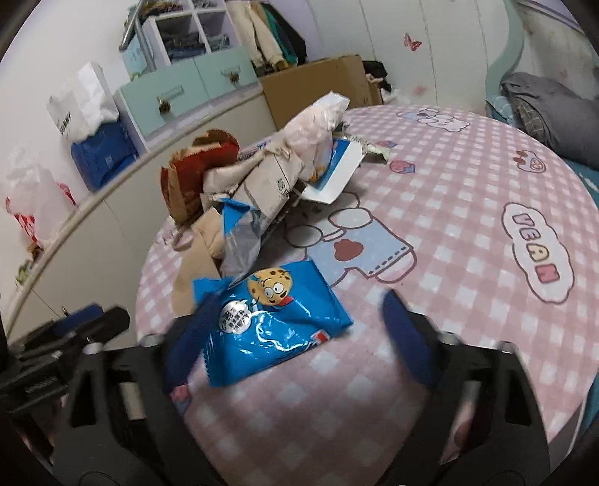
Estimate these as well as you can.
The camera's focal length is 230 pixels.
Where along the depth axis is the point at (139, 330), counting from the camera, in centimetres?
Around 15.2 centimetres.
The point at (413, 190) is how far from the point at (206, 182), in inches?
Around 7.8 inches.
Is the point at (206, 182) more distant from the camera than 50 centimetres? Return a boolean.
False
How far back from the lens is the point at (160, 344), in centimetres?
Around 6.8 centimetres.
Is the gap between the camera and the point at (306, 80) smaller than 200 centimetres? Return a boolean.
True
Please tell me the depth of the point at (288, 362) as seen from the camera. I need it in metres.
Around 0.110 metres.
